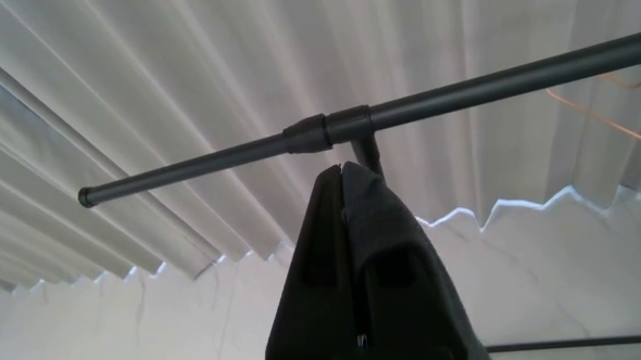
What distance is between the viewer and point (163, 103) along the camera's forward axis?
1005 mm

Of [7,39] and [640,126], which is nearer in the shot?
[7,39]

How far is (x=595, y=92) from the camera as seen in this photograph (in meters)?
1.000

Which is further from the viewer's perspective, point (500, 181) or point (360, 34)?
point (500, 181)

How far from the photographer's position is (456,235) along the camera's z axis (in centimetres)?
140.3

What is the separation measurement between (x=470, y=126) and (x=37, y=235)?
1.831m

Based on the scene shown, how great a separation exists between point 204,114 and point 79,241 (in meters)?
1.036

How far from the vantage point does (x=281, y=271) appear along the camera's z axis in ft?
5.050

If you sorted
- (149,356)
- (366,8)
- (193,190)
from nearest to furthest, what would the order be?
(366,8) < (193,190) < (149,356)

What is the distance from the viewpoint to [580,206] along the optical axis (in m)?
1.313

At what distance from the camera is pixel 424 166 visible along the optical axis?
1227 millimetres

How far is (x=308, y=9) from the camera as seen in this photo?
0.826 meters

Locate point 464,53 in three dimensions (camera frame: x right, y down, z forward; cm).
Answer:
(36.5, -32.1, 90.6)

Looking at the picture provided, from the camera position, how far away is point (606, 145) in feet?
3.647

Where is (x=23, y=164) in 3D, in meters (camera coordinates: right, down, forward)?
(-1.003, -0.053, 1.161)

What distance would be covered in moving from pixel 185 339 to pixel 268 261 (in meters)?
0.486

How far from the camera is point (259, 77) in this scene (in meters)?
0.960

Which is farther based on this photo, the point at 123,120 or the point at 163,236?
the point at 163,236

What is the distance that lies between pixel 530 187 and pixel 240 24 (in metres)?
1.136

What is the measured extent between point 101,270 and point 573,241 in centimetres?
214.0

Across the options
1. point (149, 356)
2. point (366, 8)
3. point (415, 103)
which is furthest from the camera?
point (149, 356)

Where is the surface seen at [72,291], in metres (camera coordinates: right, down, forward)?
(-1.353, 0.608, 1.867)

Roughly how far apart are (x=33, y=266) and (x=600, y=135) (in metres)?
2.516
